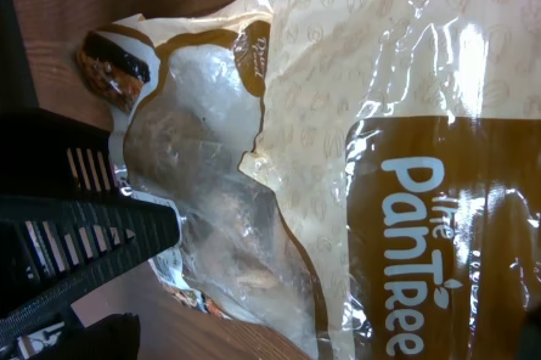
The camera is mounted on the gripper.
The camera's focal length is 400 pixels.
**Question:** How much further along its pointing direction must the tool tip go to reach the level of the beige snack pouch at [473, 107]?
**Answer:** 1.1 centimetres.

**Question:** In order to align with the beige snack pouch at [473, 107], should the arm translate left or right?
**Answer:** Right.

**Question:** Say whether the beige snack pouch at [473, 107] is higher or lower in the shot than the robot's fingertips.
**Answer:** Higher.

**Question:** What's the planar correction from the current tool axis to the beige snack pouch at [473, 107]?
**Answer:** Right: 3.1 centimetres, then up: 5.3 centimetres.

